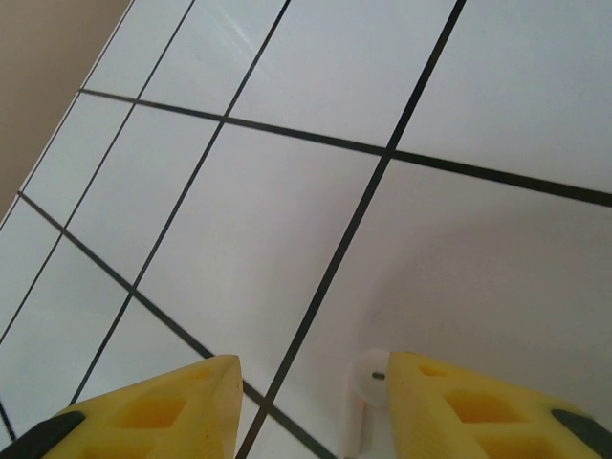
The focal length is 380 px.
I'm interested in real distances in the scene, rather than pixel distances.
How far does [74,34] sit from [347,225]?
1.285 ft

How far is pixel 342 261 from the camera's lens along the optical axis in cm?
13.4

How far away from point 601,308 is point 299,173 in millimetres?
110

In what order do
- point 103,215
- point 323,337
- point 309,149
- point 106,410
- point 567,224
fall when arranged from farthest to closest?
point 103,215, point 309,149, point 323,337, point 567,224, point 106,410

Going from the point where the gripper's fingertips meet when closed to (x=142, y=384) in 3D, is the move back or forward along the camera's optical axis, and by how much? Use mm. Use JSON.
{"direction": "back", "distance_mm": 20}

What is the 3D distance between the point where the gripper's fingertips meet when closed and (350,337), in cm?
3.3

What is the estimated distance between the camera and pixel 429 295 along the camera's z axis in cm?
11.5

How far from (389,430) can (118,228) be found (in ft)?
0.595

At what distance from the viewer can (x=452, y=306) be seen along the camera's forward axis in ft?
0.363

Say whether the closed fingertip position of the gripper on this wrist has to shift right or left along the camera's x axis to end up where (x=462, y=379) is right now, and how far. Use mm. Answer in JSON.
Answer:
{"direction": "right", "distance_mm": 29}

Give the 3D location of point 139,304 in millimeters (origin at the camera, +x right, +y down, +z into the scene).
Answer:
(-82, 35, 184)

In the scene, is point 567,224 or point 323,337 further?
point 323,337

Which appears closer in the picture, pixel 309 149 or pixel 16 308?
pixel 309 149

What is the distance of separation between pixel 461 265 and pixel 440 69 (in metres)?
0.076

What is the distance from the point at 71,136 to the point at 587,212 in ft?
1.099

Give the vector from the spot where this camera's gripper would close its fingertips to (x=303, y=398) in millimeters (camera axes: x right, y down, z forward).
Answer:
(-3, 20, 31)

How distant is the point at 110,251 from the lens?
0.697 feet

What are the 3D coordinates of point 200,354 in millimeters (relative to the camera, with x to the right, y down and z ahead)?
(-43, 49, 154)

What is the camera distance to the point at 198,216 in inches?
7.23

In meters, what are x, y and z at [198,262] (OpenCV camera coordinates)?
(-0.049, 0.013, 0.172)

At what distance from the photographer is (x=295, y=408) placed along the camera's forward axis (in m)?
0.125

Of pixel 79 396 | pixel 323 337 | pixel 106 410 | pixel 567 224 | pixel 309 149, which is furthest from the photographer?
pixel 79 396

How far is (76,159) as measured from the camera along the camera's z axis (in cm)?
27.7

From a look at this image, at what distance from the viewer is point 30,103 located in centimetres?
36.1

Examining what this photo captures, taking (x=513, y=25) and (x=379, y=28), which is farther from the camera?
(x=379, y=28)

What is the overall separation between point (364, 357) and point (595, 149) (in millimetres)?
90

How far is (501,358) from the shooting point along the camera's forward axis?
0.328ft
